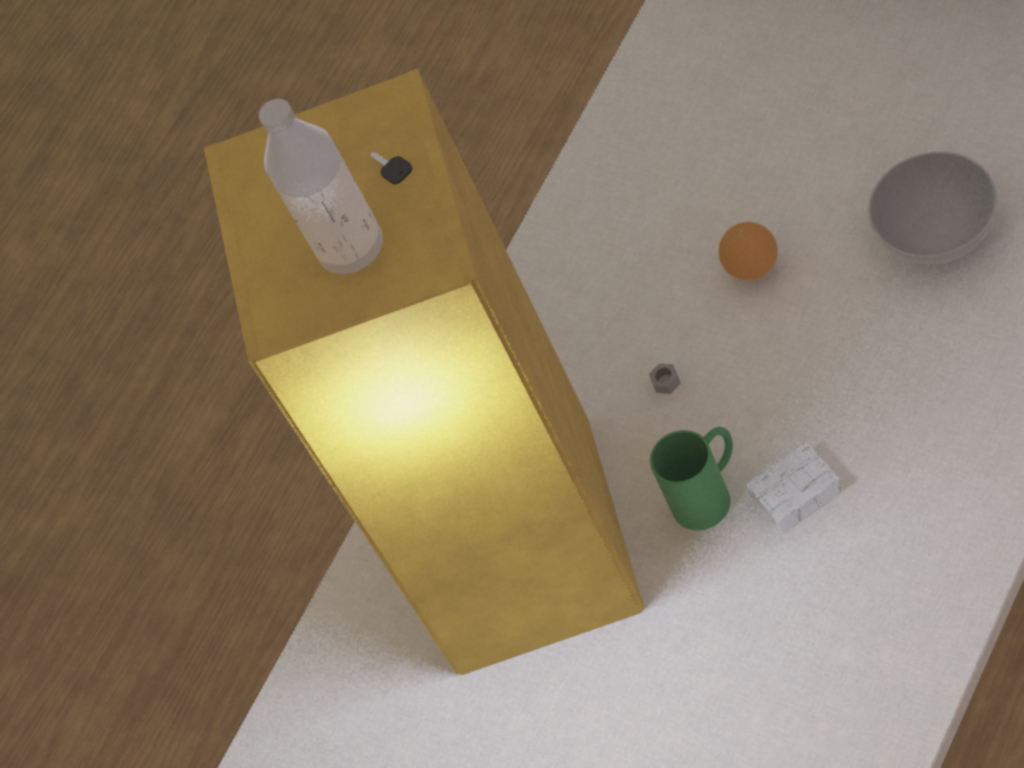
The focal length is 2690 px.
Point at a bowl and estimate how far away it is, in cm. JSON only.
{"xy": [933, 207], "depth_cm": 329.9}
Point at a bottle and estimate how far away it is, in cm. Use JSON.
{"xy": [319, 191], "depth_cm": 250.0}
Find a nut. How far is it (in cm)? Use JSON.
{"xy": [668, 384], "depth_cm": 325.4}
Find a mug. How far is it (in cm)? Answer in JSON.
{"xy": [693, 477], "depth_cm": 306.4}
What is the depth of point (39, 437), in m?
4.36
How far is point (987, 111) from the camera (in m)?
3.36
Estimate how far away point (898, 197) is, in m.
3.30
